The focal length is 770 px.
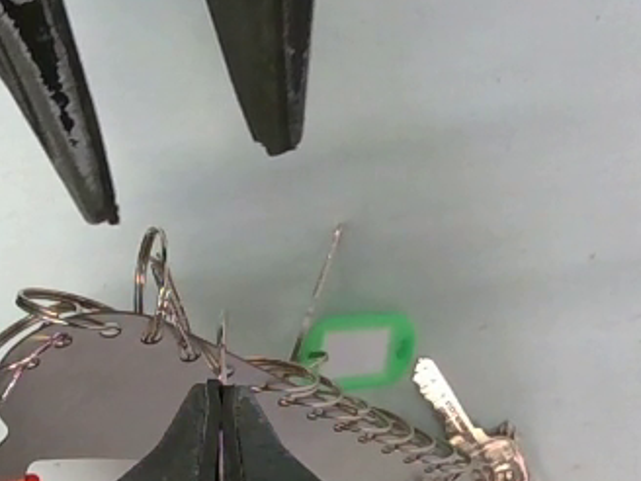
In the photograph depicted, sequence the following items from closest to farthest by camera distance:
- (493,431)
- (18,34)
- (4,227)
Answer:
(18,34) → (4,227) → (493,431)

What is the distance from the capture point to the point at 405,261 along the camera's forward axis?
0.794 feet

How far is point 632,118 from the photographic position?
0.253 meters

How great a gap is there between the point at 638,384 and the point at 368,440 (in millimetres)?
111

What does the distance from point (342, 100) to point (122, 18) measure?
0.070 meters

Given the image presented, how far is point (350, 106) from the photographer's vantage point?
23.8 cm

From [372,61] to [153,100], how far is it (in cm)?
6.7

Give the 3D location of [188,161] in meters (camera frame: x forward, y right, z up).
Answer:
(0.230, -0.040, 0.024)

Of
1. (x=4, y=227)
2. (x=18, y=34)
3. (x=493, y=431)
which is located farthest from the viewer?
(x=493, y=431)

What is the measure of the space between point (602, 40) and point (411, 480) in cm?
14.6

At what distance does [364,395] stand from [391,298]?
0.104ft

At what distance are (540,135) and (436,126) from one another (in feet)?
0.107

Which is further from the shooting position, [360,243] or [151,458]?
[360,243]

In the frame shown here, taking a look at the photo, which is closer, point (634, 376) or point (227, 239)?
point (227, 239)

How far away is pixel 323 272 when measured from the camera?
0.238 metres

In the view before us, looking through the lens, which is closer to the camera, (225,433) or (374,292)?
(225,433)

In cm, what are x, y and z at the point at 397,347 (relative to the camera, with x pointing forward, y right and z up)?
(24.2, 2.4, -3.4)

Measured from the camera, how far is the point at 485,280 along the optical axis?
247 millimetres

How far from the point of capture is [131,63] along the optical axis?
22.6 cm

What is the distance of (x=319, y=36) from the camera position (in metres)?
0.236

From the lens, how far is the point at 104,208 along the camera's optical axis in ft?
0.398

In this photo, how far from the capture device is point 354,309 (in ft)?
0.787

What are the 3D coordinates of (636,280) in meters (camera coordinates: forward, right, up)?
(0.255, 0.099, -0.013)
